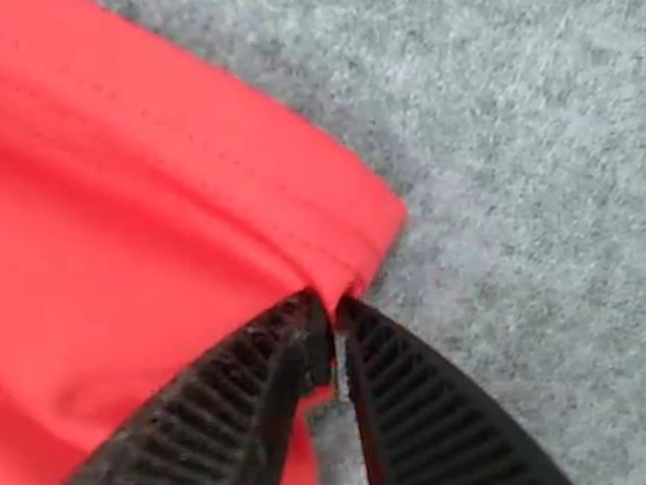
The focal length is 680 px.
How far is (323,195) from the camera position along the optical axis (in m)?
0.129

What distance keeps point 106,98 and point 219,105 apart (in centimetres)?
2.0

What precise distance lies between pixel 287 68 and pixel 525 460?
0.079 metres

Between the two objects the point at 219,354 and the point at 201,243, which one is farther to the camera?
the point at 201,243

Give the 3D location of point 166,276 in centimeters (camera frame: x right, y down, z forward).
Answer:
(-3.1, 0.7, 13.6)

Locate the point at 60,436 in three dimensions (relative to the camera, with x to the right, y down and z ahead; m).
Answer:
(-0.054, 0.040, 0.143)

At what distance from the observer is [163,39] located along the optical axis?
124 millimetres

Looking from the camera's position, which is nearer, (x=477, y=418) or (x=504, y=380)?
(x=477, y=418)

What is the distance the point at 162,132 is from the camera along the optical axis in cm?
12.6

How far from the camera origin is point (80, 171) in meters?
0.130

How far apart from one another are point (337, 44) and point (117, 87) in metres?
0.041

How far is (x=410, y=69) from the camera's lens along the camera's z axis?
12.7cm

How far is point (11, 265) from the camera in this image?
0.135 m

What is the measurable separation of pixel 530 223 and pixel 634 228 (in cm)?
2.2

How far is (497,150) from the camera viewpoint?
0.429 feet

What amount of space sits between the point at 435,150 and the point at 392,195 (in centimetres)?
1.2

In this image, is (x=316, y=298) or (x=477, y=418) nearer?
(x=477, y=418)

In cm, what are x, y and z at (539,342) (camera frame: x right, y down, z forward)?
(4.5, 2.1, 14.0)

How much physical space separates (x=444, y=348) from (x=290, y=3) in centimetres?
7.4

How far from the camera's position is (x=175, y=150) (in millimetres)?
127

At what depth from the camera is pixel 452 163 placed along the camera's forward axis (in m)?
0.131
